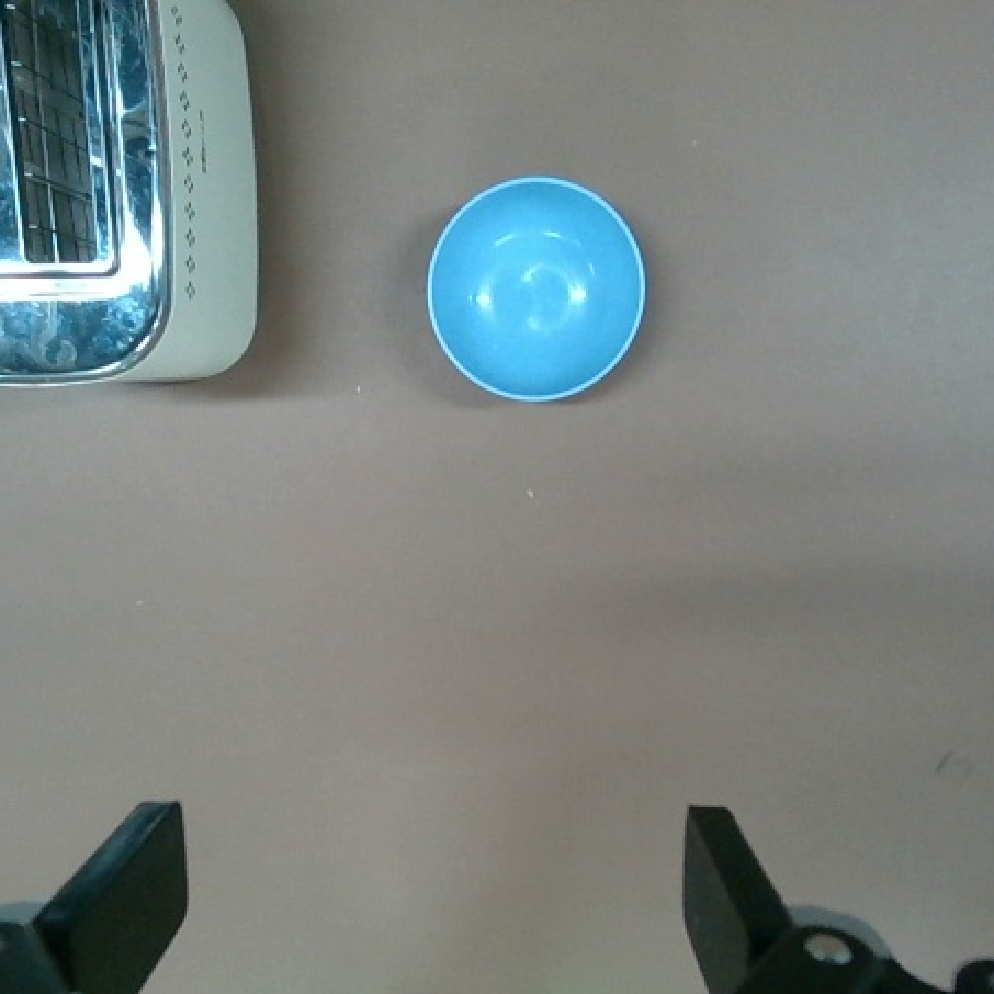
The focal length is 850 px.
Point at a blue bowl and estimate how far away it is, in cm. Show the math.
Location: (536, 279)
Endpoints: (536, 178), (536, 400)
Size in the image = 400 − 178 = 222 px
Real size ≈ 13.6 cm
Depth = focal length × real size ÷ size in the image = 850 × 13.6 ÷ 222 = 52.1 cm
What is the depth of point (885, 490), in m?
0.59
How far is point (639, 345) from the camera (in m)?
0.58
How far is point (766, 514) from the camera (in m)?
0.60
